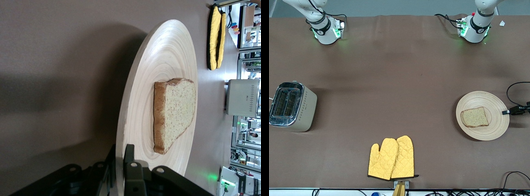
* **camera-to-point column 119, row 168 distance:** 5.2in
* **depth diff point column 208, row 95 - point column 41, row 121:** 19.9in
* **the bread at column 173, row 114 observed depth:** 10.3in
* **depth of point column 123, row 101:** 5.5in
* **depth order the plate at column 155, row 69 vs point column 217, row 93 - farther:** Point column 217, row 93
